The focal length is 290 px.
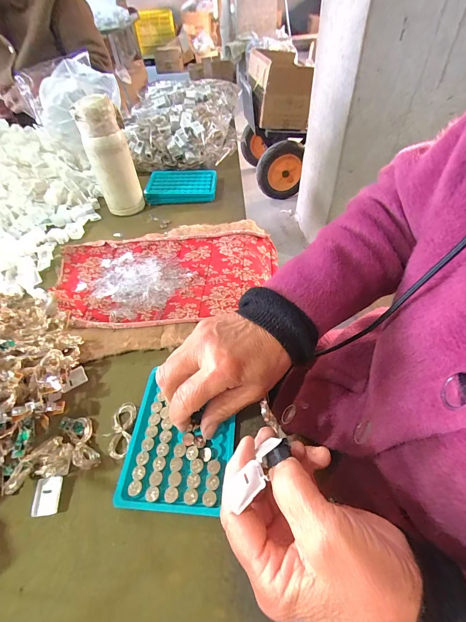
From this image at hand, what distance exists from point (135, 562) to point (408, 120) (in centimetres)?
131.6

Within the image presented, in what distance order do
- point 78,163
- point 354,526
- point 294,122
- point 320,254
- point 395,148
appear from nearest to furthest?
point 354,526 < point 320,254 < point 78,163 < point 395,148 < point 294,122

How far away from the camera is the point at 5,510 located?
0.815ft

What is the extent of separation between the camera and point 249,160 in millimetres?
1986

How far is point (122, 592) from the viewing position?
0.210m

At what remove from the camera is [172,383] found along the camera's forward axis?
248mm

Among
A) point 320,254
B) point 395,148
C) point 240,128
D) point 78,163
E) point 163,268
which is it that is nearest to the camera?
point 320,254

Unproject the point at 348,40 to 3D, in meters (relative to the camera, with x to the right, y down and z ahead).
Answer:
(0.369, -0.861, 0.938)

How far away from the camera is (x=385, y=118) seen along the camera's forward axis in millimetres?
992

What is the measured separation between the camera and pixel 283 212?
1.750 metres

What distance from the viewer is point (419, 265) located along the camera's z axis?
269mm

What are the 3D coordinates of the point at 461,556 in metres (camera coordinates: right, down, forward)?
(0.159, 0.171, 0.205)

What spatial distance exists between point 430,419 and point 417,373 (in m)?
0.045

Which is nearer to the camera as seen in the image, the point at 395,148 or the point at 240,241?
the point at 240,241

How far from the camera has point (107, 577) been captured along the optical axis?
0.217 m

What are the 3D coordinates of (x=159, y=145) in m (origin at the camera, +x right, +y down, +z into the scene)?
(-0.152, -0.341, 0.608)

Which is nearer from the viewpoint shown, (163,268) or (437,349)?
(437,349)

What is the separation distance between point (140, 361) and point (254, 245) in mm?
246

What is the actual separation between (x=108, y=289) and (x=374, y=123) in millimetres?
1073

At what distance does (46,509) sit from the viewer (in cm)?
24.3

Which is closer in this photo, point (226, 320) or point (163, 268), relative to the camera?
point (226, 320)

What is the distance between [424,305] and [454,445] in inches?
4.30

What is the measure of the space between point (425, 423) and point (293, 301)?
0.139m
